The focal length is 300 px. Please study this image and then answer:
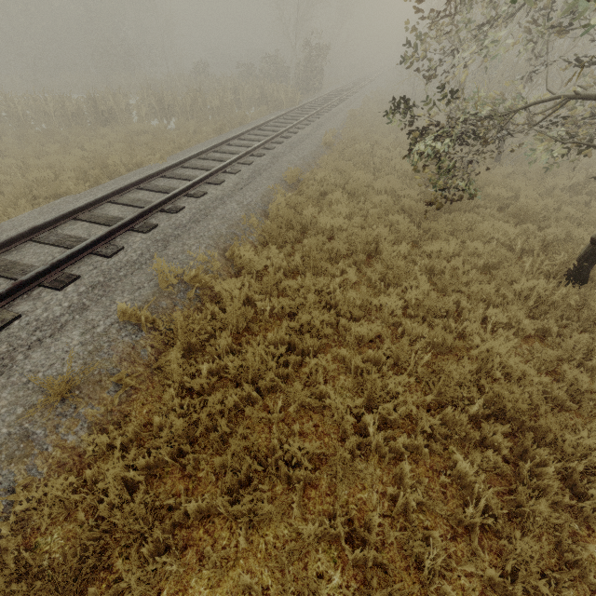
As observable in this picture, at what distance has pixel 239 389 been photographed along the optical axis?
12.8ft

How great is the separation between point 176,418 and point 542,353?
17.0 ft

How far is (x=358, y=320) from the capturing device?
17.6 feet

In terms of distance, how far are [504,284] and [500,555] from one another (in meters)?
4.61

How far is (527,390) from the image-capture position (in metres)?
3.98

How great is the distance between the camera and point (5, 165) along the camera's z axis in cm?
1066

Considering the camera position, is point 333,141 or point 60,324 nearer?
point 60,324

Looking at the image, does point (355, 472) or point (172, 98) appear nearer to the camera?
point (355, 472)

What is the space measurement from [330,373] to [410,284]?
2.55 metres

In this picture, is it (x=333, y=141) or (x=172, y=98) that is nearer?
(x=333, y=141)

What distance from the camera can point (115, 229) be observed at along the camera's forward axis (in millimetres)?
6133

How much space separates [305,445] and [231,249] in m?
4.25

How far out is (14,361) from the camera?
13.0ft

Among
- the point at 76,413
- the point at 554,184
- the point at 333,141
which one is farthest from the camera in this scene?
the point at 333,141

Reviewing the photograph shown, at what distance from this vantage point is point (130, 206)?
7.45 meters

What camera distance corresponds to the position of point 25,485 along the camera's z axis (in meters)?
3.11

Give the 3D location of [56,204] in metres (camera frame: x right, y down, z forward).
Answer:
(-6.39, -2.47, 7.88)

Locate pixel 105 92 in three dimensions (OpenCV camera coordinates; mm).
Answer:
(-11656, -12446, 18062)

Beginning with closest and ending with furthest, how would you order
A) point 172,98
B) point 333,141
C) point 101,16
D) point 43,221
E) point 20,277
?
point 20,277 < point 43,221 < point 333,141 < point 172,98 < point 101,16

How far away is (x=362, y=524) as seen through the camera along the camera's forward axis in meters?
3.10

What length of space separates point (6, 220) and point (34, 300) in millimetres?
4365

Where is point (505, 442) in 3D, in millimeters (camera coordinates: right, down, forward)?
(2450, 1712, 3523)
